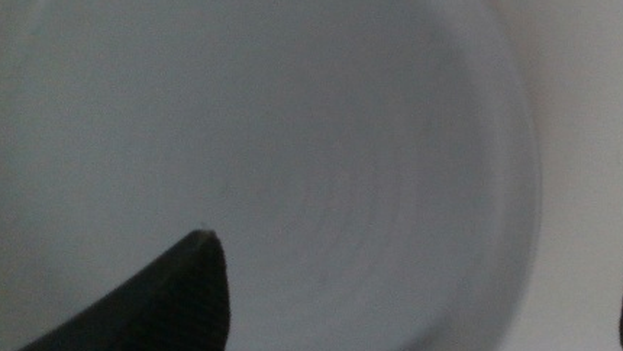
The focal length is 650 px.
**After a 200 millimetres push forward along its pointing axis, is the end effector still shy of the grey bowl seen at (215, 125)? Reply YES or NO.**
NO

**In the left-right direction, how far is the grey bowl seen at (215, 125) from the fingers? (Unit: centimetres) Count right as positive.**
-6.4

